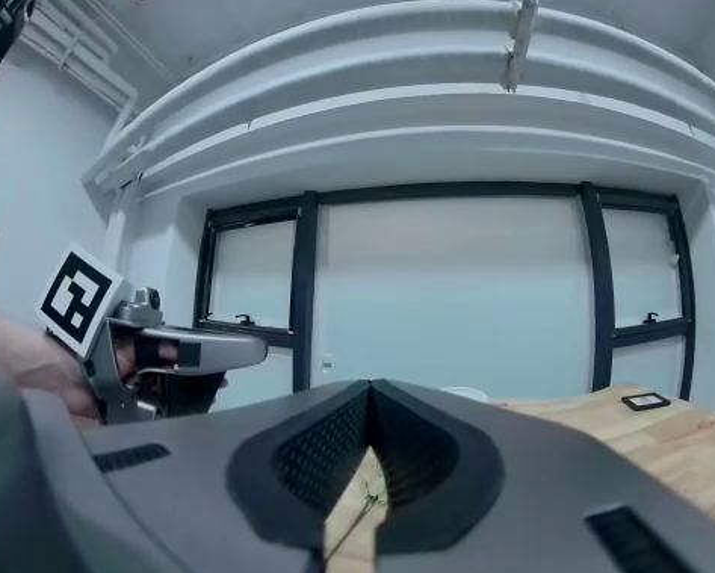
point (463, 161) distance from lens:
947 mm.
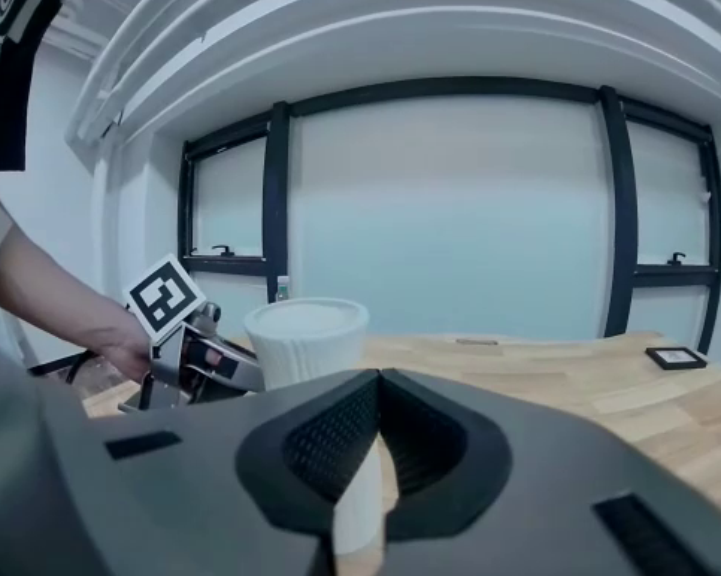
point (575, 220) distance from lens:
722 mm.
